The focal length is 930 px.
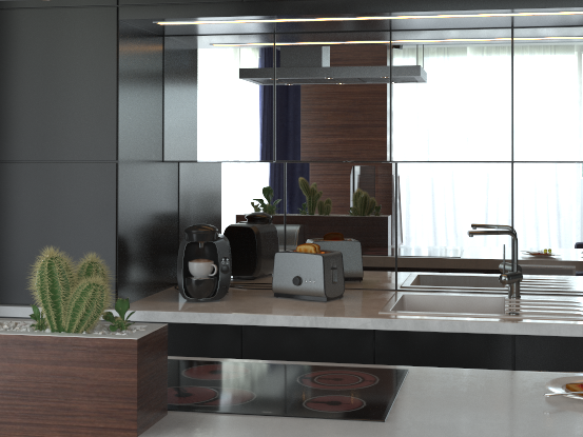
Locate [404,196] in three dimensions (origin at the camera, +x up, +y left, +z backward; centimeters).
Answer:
(10, -49, -403)

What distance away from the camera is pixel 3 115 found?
12.1ft

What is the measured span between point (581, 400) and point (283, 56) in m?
2.14

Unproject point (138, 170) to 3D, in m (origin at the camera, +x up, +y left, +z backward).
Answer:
(0.20, 0.62, -3.80)

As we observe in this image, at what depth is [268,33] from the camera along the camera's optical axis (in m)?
3.92

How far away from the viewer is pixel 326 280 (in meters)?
3.74

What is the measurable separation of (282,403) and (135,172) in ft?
5.81

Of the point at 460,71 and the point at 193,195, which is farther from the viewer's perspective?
the point at 193,195

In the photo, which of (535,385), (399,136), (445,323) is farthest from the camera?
(399,136)

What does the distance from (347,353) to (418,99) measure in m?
1.09

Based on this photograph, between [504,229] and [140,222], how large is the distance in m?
1.52

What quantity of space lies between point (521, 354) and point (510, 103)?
103 centimetres

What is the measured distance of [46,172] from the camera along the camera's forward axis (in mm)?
3670

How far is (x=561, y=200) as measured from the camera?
3.88 m

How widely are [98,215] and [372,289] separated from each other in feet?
4.04

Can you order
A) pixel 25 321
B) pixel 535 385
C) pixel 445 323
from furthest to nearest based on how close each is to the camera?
pixel 445 323 > pixel 535 385 > pixel 25 321

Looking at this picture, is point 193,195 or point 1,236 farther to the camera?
point 193,195

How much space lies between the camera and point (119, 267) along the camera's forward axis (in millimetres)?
3651

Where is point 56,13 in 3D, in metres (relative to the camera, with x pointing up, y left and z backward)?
(0.80, 0.91, -3.62)

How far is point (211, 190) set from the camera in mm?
4229

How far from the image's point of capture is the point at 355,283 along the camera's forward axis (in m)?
4.10

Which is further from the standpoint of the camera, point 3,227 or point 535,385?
point 3,227

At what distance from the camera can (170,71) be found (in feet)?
13.2
